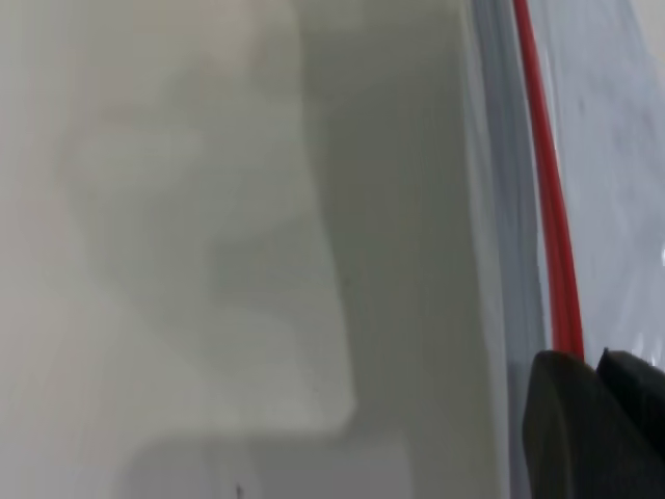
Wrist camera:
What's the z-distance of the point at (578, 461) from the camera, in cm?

Approx. 8.9 centimetres.

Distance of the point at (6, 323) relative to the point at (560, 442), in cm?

Approx. 18.5 centimetres.

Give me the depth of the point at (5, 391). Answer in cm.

Approx. 20.6 centimetres.

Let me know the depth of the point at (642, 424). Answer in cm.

Approx. 9.9 centimetres.

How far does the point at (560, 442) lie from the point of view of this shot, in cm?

Approx. 9.5 centimetres.

